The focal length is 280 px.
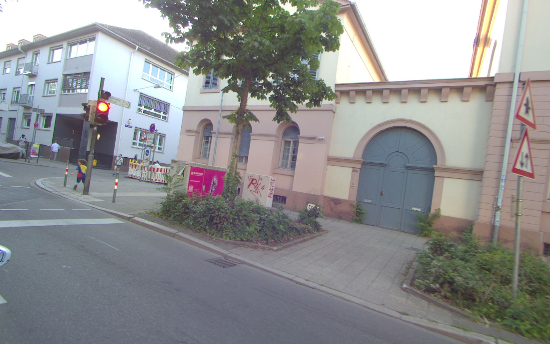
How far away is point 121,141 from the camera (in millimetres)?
24815

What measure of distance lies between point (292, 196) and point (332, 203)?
1.76 metres

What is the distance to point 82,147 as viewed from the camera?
2231cm

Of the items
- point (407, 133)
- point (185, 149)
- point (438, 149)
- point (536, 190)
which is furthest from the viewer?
point (185, 149)

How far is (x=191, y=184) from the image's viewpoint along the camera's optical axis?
336 inches

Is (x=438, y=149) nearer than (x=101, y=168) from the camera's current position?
Yes

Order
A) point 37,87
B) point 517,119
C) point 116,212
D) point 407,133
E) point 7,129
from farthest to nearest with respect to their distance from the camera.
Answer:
1. point 7,129
2. point 37,87
3. point 407,133
4. point 116,212
5. point 517,119

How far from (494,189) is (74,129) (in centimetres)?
3144

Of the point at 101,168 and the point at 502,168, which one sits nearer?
the point at 502,168

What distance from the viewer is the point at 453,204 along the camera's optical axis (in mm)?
9860

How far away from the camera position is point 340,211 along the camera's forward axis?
11.8m

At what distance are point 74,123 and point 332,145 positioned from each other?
1012 inches

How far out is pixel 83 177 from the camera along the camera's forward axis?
10.4 m

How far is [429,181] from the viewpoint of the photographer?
10.5m

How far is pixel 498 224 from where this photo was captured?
28.5ft

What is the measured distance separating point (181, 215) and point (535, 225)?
10.2 meters

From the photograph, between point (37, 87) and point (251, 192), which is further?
point (37, 87)

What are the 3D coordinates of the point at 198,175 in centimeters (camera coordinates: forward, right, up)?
(873, -241, 13)

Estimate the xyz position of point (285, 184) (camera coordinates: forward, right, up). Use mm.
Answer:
(13132, 433, -193)

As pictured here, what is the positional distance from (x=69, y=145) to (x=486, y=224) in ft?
93.3

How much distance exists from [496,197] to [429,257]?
4.28 metres

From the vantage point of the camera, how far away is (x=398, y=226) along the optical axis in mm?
10943

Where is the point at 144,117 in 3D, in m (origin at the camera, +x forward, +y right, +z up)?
(26.34, -12.26, 5.56)
